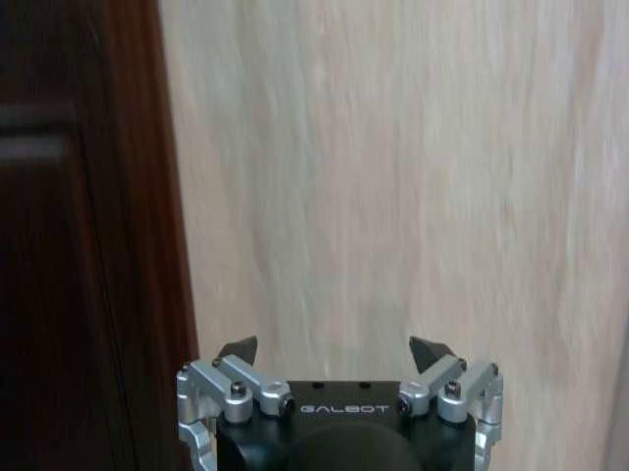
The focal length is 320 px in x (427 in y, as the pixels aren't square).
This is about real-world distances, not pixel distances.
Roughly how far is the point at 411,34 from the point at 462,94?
64 mm

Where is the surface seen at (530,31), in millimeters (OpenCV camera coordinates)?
(192, -140, 286)

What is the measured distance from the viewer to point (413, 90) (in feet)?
0.997

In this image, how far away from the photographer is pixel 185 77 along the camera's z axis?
1.063ft

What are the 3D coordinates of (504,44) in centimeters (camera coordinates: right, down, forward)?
(17.1, -13.3, 28.9)

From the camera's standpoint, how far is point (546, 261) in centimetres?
31.8

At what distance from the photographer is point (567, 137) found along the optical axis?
0.297 metres

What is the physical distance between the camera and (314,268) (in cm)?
34.8

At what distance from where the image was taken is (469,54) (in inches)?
11.56

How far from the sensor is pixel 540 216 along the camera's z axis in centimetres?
31.2

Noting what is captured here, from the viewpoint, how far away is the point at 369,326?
0.355 metres

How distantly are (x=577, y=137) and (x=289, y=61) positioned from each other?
278 mm

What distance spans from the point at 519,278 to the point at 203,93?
35.3 cm

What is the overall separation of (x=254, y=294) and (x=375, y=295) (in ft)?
0.445

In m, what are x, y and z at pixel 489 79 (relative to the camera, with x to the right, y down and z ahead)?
(0.161, -0.111, 0.296)

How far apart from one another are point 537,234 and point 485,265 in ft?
0.175

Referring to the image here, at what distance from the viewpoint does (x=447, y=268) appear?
0.332m

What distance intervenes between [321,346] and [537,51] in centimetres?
30.4
